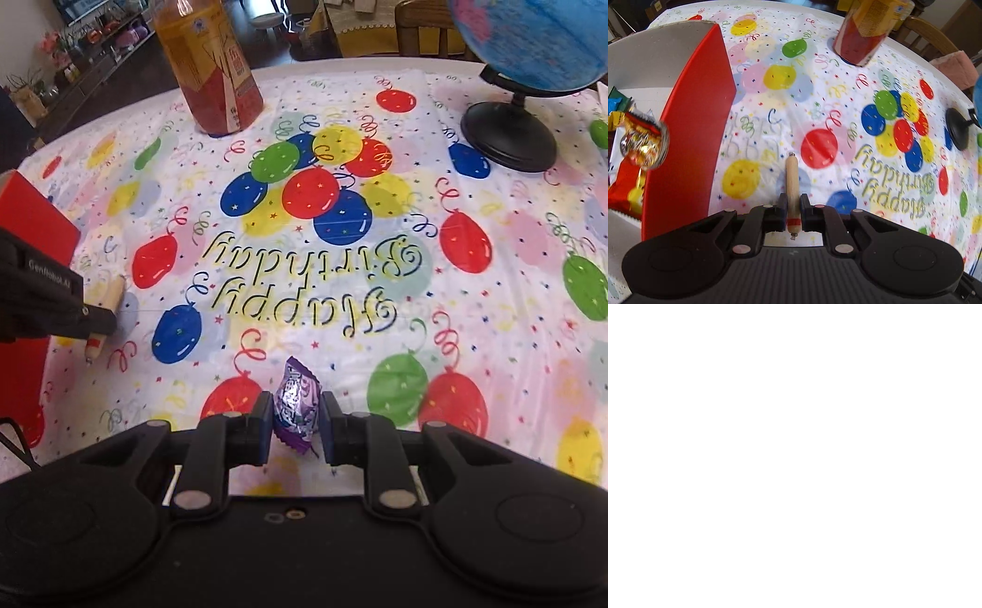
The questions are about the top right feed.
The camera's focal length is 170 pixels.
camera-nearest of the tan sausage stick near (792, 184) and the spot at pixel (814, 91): tan sausage stick near (792, 184)
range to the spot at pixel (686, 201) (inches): 4.6
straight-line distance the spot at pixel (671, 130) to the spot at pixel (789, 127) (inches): 5.2
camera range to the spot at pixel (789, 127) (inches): 7.8
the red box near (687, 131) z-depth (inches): 4.3
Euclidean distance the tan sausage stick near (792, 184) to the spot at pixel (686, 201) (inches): 3.7
